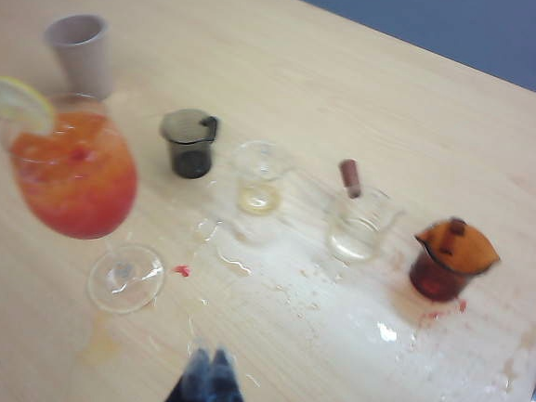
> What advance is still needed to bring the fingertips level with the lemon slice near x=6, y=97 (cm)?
19.3
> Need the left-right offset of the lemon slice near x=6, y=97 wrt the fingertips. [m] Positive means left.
0.149
